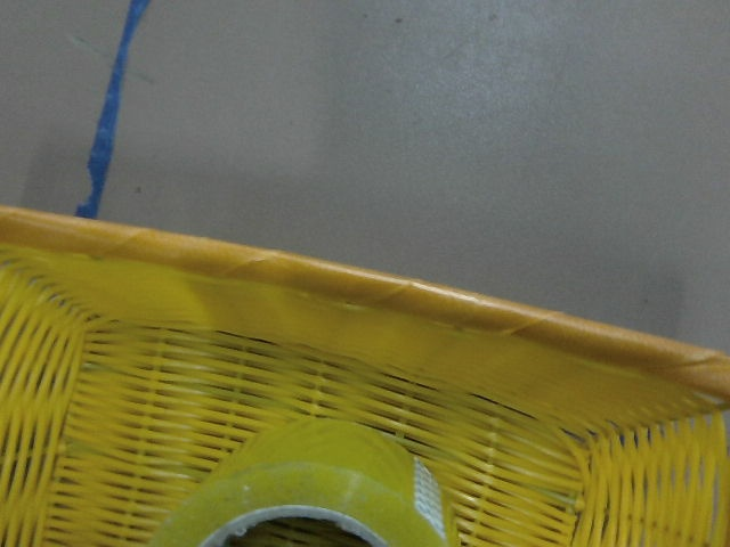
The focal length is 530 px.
the spot at (625, 172) depth estimate - 22.9 cm
the spot at (135, 39) camera range - 24.1 cm
the spot at (25, 56) depth estimate - 24.3 cm
the spot at (697, 241) range from camera - 22.7 cm
the spot at (189, 389) ↔ the spot at (520, 95) distance - 19.1 cm
estimated 3D distance, the spot at (25, 56) to the spot at (625, 172) - 27.7 cm
the spot at (520, 95) z-depth - 23.2 cm
